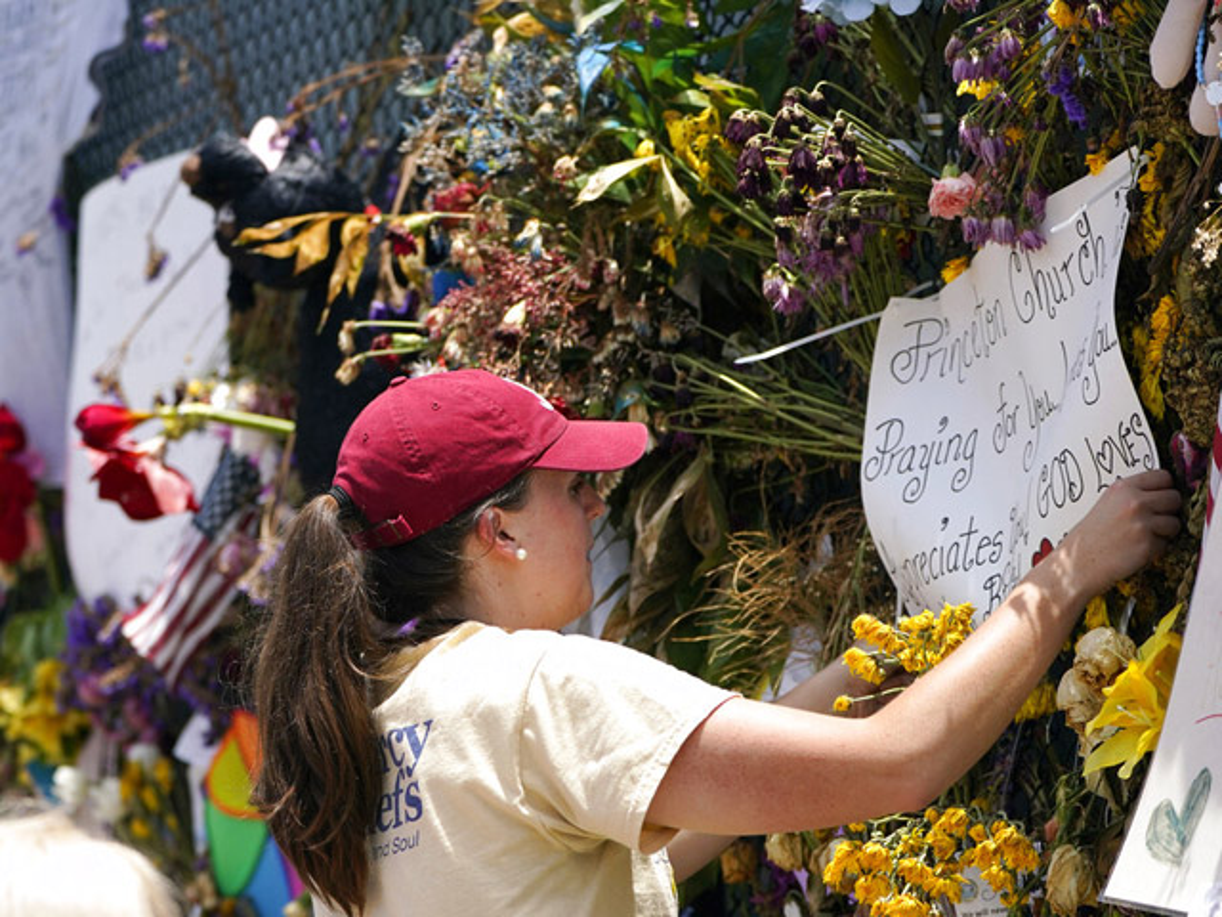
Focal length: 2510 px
(1) What is the distance between the camera and the small american flag @ <197, 572> (m)?
Solution: roughly 3.29 metres
(2) What is the distance between the camera and the red baseball cap @ <463, 449> (m)?
Solution: roughly 2.03 metres
(3) What is the distance between the camera and the surface at <464, 306> (m)?
Solution: roughly 2.46 metres
(4) What is the distance between the camera and the white paper taped to fence @ <1003, 407> (m)?
Solution: roughly 2.11 metres
(5) What is the distance between the camera and the surface at <113, 660> (m)?
Solution: roughly 3.69 metres
(6) What is the distance between the camera and the surface at <732, 62> (m)?
Solution: roughly 2.37 metres
(7) Estimate how far from the lens the surface at <760, 654> is. Report lengths in m.
Solution: roughly 2.35 metres
